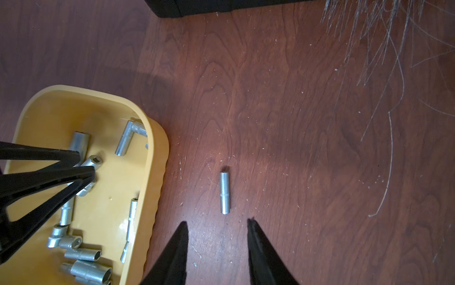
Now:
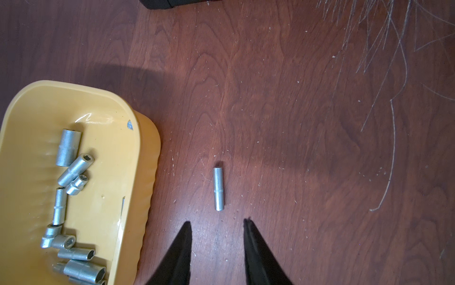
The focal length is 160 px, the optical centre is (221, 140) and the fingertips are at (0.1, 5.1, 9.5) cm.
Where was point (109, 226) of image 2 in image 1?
[116, 228]
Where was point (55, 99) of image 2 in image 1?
[68, 103]
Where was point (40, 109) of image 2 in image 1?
[53, 112]
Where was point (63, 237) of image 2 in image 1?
[70, 238]
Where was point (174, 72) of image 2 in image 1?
[183, 79]
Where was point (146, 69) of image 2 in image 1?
[155, 75]
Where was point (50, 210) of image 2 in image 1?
[58, 211]
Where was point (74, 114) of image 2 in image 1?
[84, 117]
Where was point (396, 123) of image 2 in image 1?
[394, 134]
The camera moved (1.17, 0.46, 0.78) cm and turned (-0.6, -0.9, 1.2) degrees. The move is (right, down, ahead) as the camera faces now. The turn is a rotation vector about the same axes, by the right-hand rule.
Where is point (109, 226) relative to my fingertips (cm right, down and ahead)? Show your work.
Same point in image 1: (116, 228)
Lens distortion: small
Without the rotation = (116, 228) rotated by (0.6, 0.9, -1.2) degrees = (122, 227)
Shift in x = 122 - 109 = 13 px
Pixels from centre = 122 - 221 = -99 px
Depth = (focal length · move right - pixels from centre · move ahead) / shift = (160 · 1.17 - (-99) · 0.78) / 13 = (187.2 - (-77.22)) / 13 = 264.42 / 13 = 20.3 cm
Right of the camera ≈ -14.2 cm
Down from the camera ≈ 10.2 cm
From the fingertips = (right, down, depth) - fingertips = (-14.2, 10.2, 20.3) - (0.1, 5.1, 9.5) = (-14.3, 5.1, 10.8) cm
Would the fingertips close on that exact spot? no
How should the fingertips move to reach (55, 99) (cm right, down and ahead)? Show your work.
Same point in image 1: (68, 103)
Lens distortion: small
Without the rotation = (68, 103) rotated by (0.6, 0.9, -1.2) degrees = (72, 105)
Shift in x = 72 - 55 = 17 px
Pixels from centre = 72 - 221 = -149 px
Depth = (focal length · move right - pixels from centre · move ahead) / shift = (160 · 1.17 - (-149) · 0.78) / 17 = (187.2 - (-116.22)) / 17 = 303.42 / 17 = 17.8 cm
Right of the camera ≈ -18.6 cm
Down from the camera ≈ -4.3 cm
From the fingertips = (right, down, depth) - fingertips = (-18.6, -4.3, 17.8) - (0.1, 5.1, 9.5) = (-18.7, -9.4, 8.3) cm
Would the fingertips close on that exact spot? no
